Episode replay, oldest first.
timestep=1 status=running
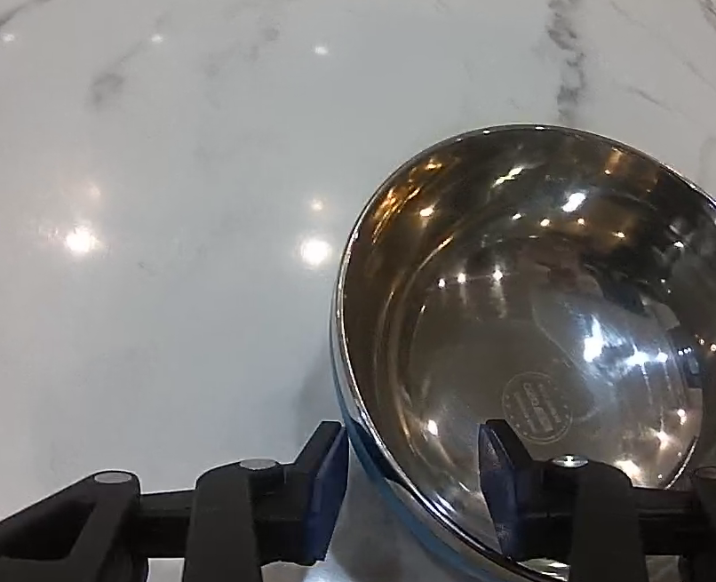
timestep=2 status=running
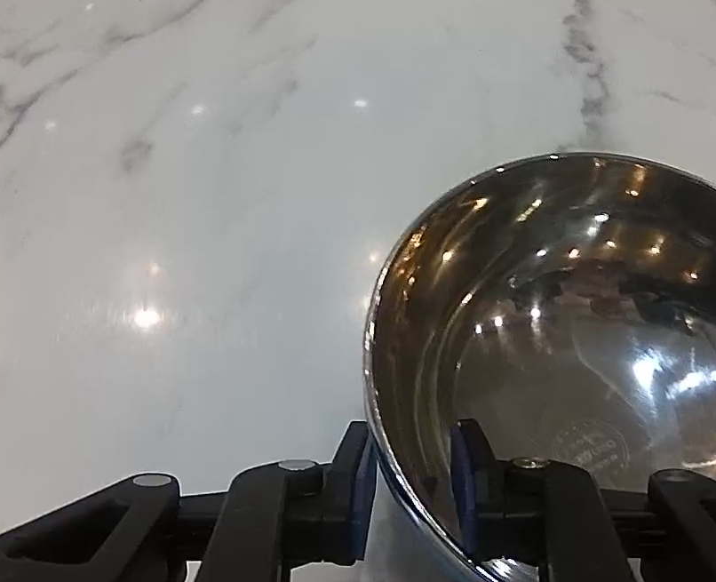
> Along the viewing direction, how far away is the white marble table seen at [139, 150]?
28.0 cm or so.
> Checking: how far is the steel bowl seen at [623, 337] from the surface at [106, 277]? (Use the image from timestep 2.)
They're about 18.2 cm apart.
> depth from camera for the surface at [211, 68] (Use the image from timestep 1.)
It's about 27.5 cm away.
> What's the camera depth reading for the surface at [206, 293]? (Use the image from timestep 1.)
About 21.8 cm.
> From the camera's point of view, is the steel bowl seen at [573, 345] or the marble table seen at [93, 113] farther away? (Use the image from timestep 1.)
The more distant is the marble table.
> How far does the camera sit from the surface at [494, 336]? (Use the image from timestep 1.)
I'd estimate 16.8 cm.
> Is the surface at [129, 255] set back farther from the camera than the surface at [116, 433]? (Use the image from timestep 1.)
Yep
